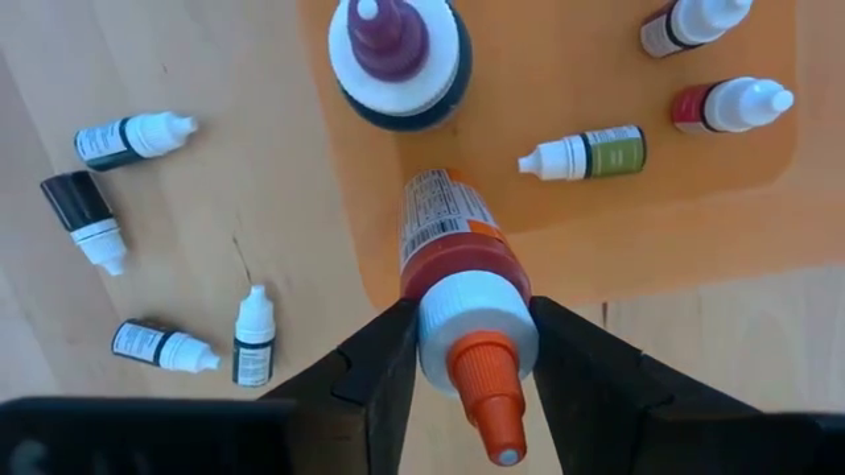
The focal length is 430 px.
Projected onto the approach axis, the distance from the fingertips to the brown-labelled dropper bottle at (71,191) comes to 3 inches.
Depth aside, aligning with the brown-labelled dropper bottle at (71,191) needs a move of 6 inches to the left and 1 inch up.
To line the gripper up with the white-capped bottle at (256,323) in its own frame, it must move 2 inches down.
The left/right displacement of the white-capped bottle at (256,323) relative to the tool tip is 3 inches to the left.
